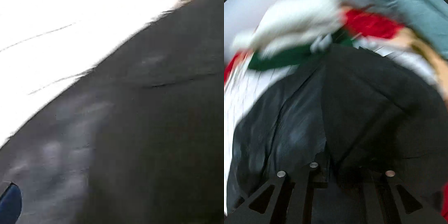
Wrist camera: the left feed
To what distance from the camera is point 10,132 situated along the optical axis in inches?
7.62

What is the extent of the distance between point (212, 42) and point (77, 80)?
3.97 inches

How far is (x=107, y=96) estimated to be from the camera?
0.571 ft

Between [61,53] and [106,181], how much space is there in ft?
0.341

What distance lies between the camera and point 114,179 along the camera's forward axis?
0.525 feet

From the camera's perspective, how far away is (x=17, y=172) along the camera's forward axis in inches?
7.22

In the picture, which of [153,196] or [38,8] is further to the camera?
[38,8]

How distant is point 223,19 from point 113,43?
0.083 metres

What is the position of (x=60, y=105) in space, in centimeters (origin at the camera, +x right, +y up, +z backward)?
(-3.8, 0.4, -18.4)

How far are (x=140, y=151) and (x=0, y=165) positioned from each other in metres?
0.116

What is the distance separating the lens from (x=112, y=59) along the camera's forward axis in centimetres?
17.9

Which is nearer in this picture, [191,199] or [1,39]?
[191,199]

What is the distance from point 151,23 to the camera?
0.577 ft

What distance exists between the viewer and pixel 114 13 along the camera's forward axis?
187 mm

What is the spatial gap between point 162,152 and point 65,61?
100 millimetres

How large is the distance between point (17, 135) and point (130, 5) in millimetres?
135

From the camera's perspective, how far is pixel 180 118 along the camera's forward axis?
15.5 centimetres

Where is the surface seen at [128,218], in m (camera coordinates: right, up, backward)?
(0.010, -0.069, -0.152)

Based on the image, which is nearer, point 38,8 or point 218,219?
point 218,219

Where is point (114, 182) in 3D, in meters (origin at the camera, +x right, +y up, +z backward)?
(0.002, -0.046, -0.160)

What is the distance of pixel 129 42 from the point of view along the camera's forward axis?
177 millimetres
